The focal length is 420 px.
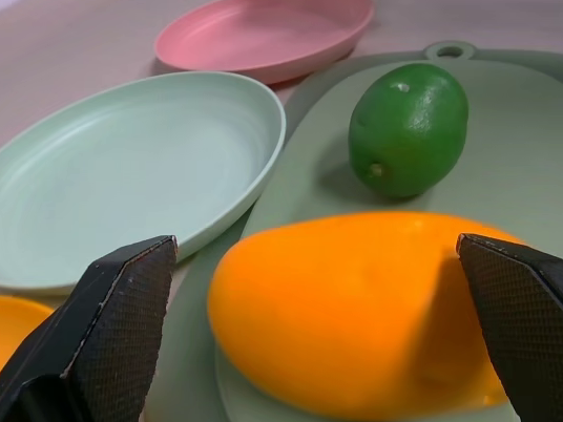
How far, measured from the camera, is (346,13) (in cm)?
33.4

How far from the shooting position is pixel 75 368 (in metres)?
0.06

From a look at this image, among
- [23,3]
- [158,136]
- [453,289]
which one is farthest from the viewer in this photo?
[23,3]

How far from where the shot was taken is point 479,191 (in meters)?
0.19

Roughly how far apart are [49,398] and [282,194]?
154mm

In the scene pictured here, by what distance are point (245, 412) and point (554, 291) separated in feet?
0.32

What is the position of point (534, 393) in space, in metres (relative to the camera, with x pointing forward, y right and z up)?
(0.072, 0.045, -0.032)

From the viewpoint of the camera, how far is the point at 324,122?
243mm

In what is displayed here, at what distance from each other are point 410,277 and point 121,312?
0.212 feet

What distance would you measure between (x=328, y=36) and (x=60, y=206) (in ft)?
0.77

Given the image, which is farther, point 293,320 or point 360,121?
point 360,121

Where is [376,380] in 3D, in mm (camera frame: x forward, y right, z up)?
(91, 21, -38)

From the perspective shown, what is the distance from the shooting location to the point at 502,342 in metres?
0.08

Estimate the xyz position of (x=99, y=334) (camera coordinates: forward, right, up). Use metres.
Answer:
(0.063, -0.028, -0.019)

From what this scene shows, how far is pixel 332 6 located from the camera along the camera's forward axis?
34.6 centimetres

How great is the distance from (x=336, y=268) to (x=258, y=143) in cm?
14.2

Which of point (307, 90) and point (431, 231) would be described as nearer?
point (431, 231)

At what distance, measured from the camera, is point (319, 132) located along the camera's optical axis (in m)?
0.24

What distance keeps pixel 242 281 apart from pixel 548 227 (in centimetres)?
13.4

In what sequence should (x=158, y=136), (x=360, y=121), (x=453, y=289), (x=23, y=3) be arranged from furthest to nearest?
(x=23, y=3) > (x=158, y=136) > (x=360, y=121) > (x=453, y=289)

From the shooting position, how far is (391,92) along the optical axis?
161 mm

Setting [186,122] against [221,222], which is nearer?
[221,222]

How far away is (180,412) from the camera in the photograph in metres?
0.14
